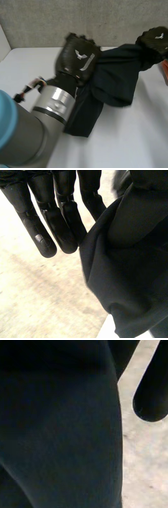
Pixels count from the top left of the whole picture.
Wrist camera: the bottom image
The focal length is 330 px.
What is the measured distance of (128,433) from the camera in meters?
0.638

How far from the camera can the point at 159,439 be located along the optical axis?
24.17 inches

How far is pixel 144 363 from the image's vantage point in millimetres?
636

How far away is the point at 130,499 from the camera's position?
627 millimetres

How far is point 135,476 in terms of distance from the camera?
0.627 m

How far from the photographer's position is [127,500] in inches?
24.77
